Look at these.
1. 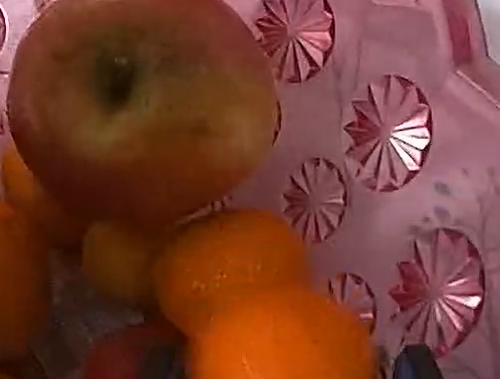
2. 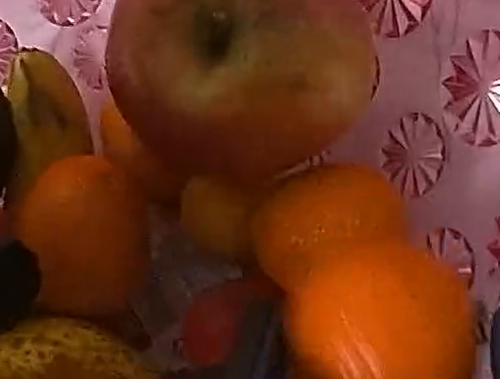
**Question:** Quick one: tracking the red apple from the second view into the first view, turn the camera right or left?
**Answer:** left

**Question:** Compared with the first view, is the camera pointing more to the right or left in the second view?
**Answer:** left

